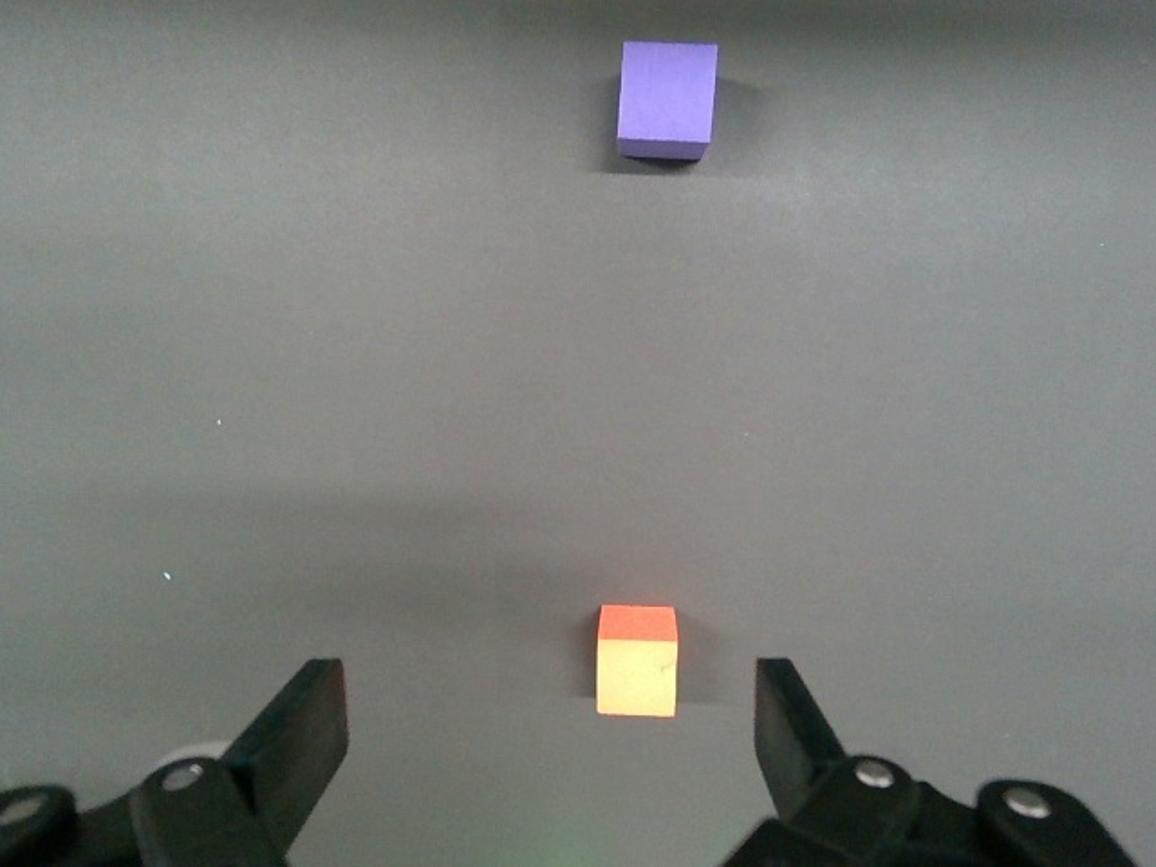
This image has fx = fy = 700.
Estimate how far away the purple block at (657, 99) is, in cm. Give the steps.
True size ≈ 6.0 cm
Edges: (619, 97), (711, 103)
Size in pixels = sqrt((711 - 619)^2 + (103 - 97)^2) = 92 px
Distance = focal length * true size / size in pixels = 700 * 6.0 / 92 = 45.7 cm
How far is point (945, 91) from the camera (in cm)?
48.7
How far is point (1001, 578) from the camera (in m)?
0.55
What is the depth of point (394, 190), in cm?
52.9
